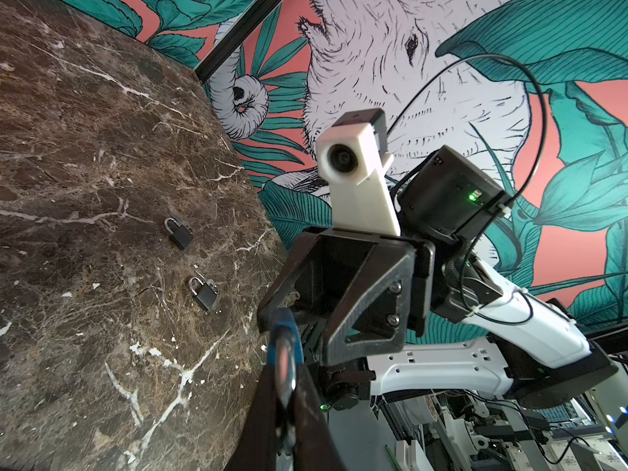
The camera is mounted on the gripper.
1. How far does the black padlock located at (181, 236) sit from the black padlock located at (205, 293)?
93 millimetres
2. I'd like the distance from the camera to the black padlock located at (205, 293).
408 millimetres
